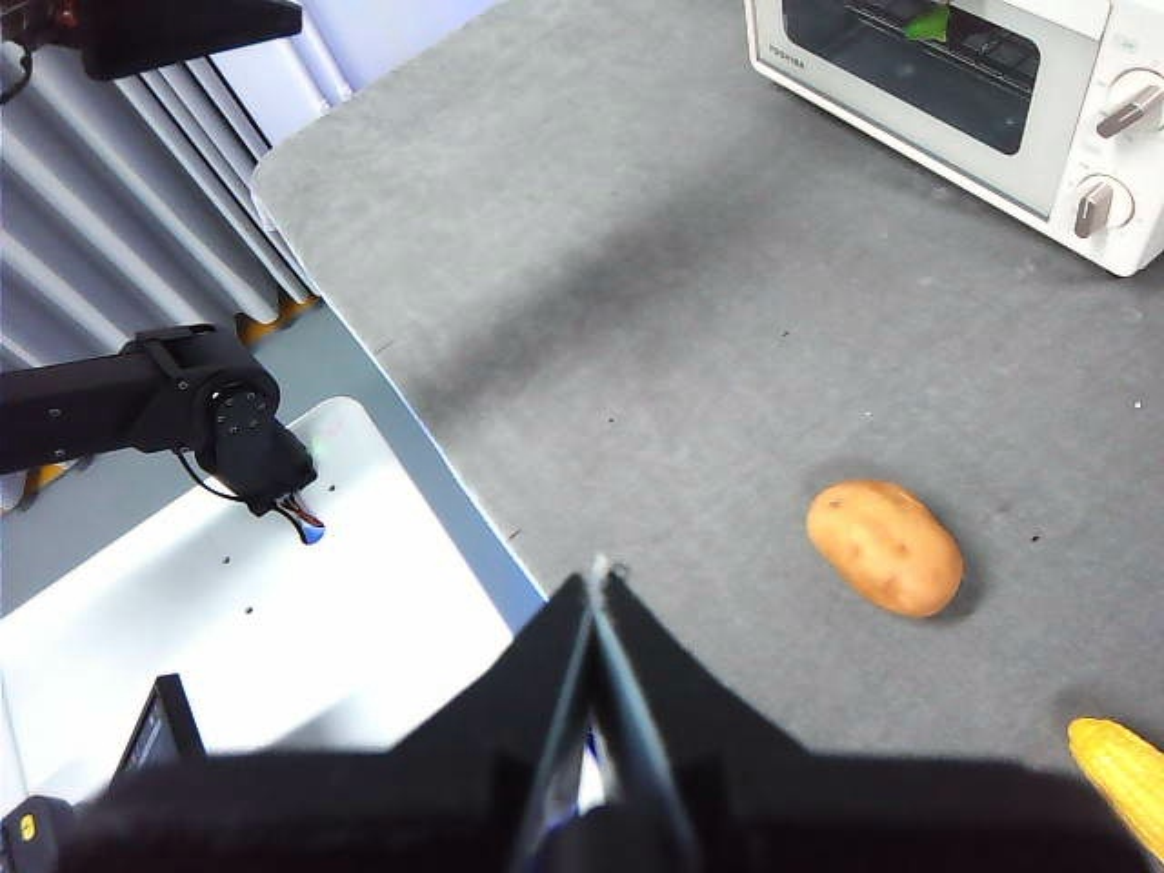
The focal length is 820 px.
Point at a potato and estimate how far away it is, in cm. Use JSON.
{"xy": [870, 528], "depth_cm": 46.0}
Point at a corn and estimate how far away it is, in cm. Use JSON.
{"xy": [1121, 764], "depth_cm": 39.6}
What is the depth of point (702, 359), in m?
0.610
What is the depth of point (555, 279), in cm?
68.4
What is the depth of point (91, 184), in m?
1.412
